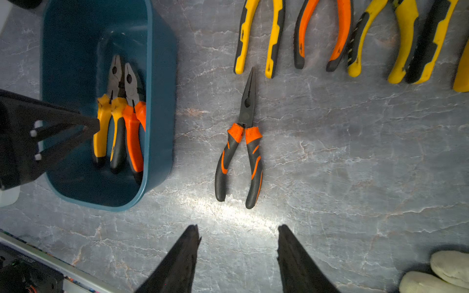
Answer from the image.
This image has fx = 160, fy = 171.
| sideways alignment to the orange-handled pliers located at <134, 113> (inches; count right as positive) | -6 |
| the yellow-handled pliers located at <245, 41> alignment move from the tool axis (inches; use signs: + is right and down) | (+0, -4) |
| vertical error from the tool axis to the dark teal storage box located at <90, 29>, wrist view (inches; use signs: + is down) | -5 |
